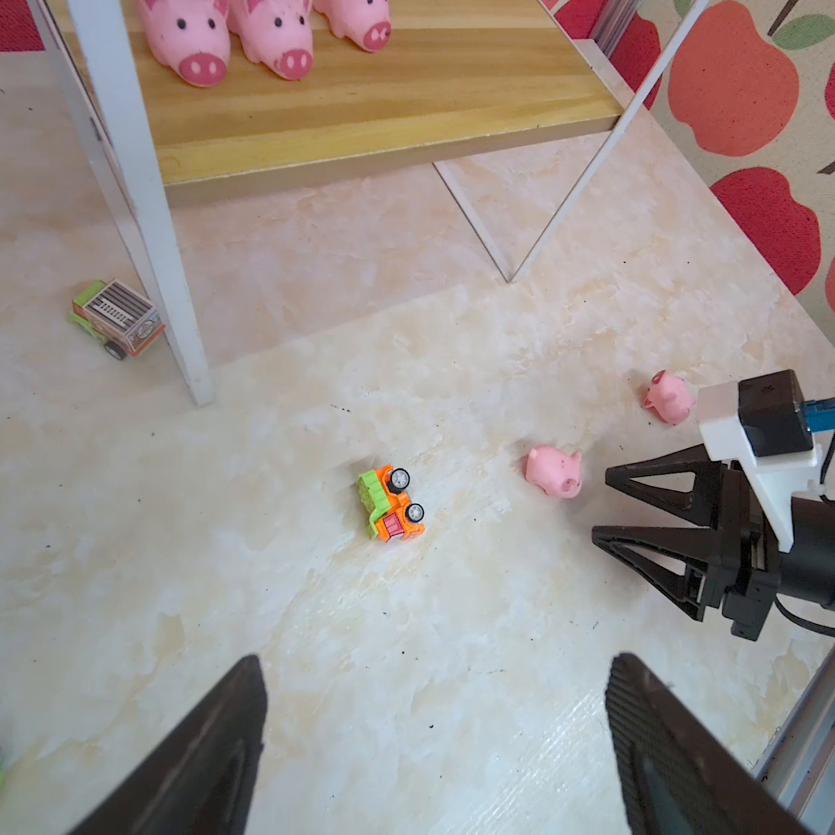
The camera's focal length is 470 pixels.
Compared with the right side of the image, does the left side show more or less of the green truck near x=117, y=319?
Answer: More
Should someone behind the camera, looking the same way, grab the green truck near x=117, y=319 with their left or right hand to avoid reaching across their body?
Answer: Left
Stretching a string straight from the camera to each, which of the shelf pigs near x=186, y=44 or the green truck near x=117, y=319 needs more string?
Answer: The green truck
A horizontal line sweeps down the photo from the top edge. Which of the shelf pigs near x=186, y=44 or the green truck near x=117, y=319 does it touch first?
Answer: The shelf pigs
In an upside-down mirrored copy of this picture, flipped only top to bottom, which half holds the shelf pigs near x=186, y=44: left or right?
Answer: Left
